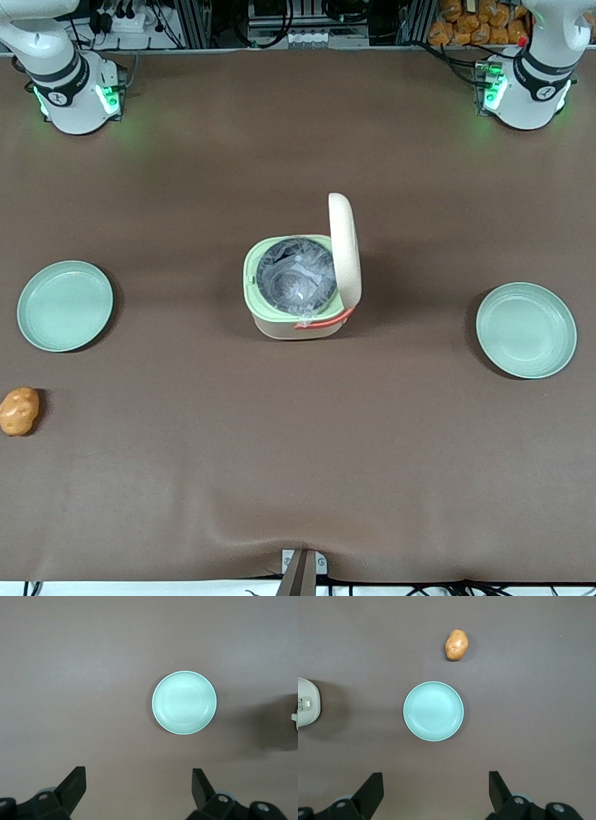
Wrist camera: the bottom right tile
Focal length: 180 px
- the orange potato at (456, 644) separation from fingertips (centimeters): 44.6
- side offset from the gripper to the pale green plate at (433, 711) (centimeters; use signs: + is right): -4.5
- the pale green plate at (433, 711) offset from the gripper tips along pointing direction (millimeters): 446
